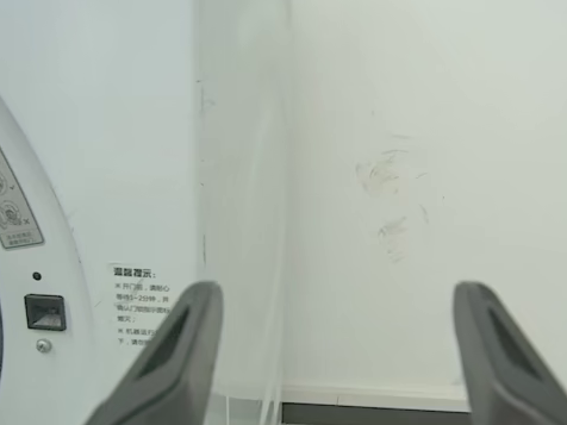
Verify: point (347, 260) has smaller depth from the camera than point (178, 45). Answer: No
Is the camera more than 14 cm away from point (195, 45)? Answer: Yes
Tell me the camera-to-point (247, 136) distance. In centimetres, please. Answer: 42.5
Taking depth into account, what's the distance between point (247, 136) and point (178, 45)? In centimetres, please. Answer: 14.7
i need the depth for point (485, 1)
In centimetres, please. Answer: 82.0
